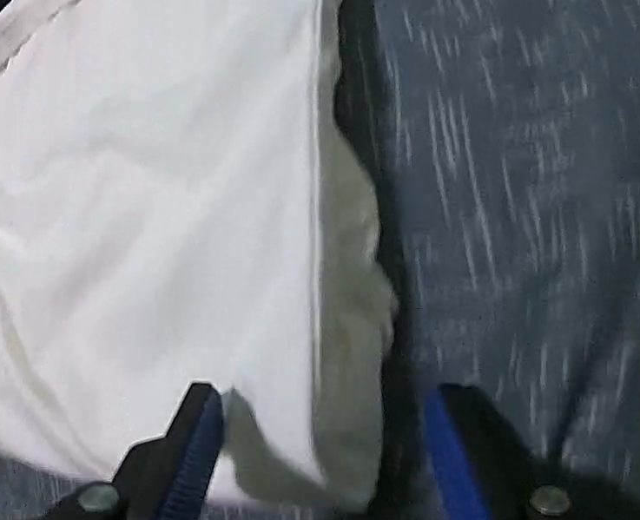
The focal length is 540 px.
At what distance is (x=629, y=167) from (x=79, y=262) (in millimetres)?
176

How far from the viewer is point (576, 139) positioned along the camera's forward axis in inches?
4.56

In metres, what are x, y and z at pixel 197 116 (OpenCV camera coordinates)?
(-0.040, -0.047, 0.169)

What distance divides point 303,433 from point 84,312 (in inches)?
3.97

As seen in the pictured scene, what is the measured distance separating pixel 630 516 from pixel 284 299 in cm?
9.1

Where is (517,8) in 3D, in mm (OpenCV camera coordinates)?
(57, -73, 135)

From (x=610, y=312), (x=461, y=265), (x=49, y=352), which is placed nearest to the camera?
(x=610, y=312)

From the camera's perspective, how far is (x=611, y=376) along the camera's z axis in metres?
0.096

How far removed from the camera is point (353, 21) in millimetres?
163

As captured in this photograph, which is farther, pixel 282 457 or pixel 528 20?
pixel 528 20

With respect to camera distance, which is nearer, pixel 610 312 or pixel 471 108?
pixel 610 312

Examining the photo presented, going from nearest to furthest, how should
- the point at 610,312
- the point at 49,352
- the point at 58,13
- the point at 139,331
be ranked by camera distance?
1. the point at 610,312
2. the point at 139,331
3. the point at 49,352
4. the point at 58,13

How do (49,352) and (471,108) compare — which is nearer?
(471,108)

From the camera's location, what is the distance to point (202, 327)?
0.139 metres

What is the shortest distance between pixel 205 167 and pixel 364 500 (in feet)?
0.345

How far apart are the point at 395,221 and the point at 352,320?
0.101ft

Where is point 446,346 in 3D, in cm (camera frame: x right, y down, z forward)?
(2.9, 2.0, 11.8)

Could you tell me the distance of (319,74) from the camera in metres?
0.143

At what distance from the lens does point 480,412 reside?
100mm

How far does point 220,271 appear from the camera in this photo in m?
0.142

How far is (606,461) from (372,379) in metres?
0.056

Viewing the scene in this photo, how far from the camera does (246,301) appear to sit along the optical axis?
0.133 meters

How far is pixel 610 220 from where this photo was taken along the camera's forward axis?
0.106 m
